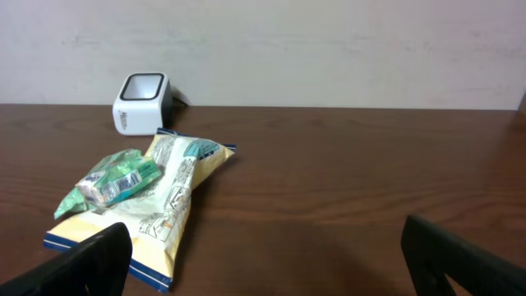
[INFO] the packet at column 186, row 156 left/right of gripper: left
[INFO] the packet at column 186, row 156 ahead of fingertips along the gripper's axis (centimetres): 22.0
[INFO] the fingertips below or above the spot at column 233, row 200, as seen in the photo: below
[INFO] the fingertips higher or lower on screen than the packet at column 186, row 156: lower
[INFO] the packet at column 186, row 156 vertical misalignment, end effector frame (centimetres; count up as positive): -7.5
